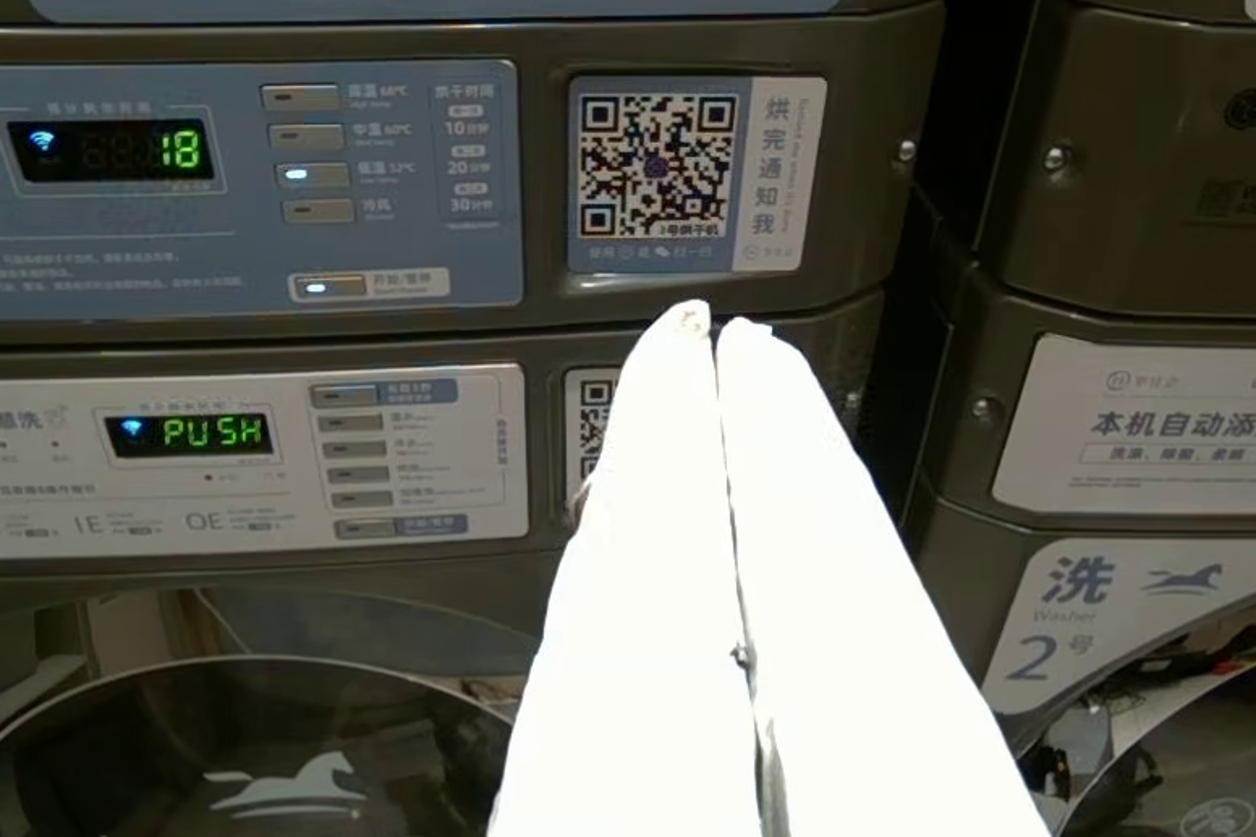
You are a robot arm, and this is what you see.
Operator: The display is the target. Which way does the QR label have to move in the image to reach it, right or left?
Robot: left
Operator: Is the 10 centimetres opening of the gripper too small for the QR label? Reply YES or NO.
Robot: NO
